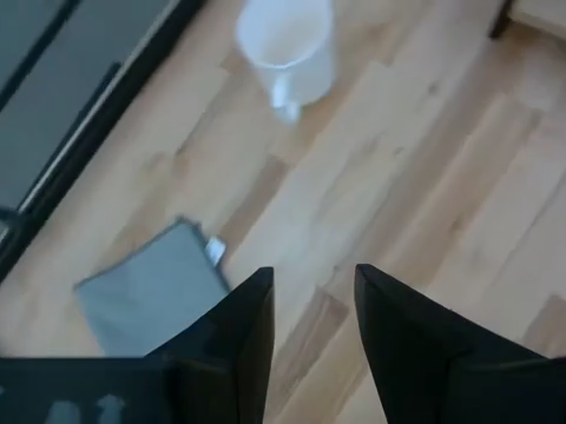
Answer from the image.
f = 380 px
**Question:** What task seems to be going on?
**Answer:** The gripper seems to be moving over a wooden surface to handle the items on it.

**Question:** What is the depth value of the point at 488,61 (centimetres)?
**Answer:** 39.2 centimetres

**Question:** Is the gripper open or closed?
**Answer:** Open

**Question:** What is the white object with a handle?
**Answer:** A white mug

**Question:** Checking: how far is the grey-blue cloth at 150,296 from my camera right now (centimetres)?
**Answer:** 40.1 centimetres

